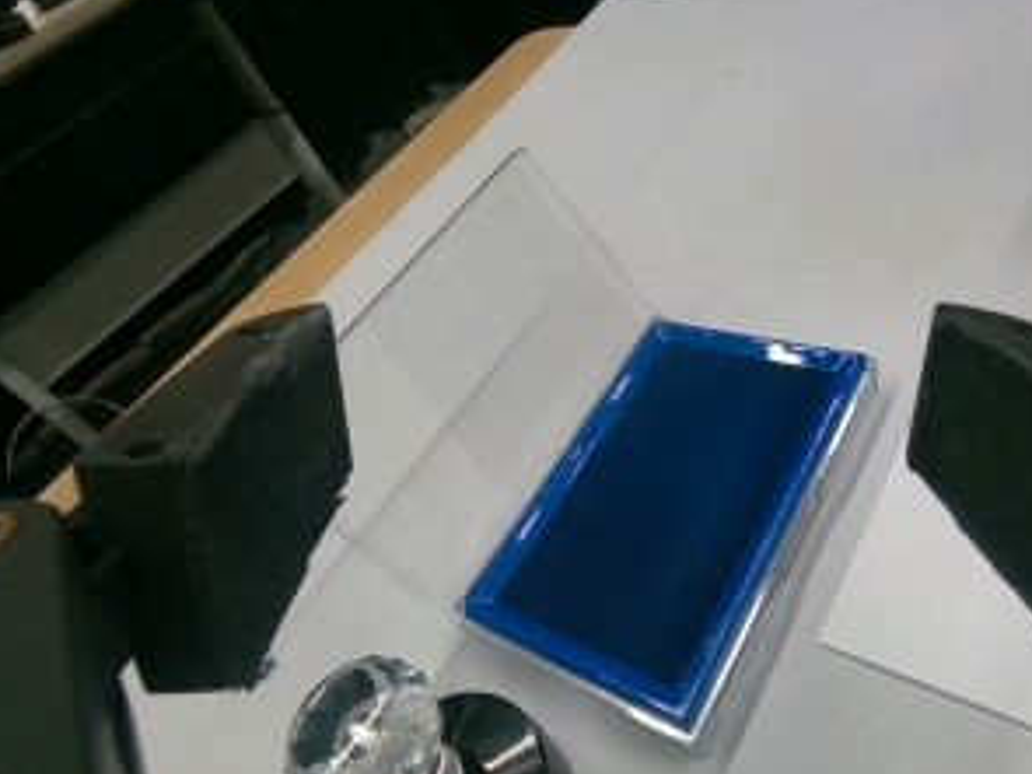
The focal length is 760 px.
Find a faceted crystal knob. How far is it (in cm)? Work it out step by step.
Position in the image: (372, 765)
Opposite edges: (287, 741), (437, 733)
Apparent size = √((437 - 287)² + (741 - 733)²) = 150 px
Actual size ≈ 3.2 cm
Depth = focal length × actual size / apparent size = 760 × 3.2 / 150 = 16.2 cm
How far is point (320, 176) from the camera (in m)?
1.75
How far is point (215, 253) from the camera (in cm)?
178.0
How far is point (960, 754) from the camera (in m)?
0.18
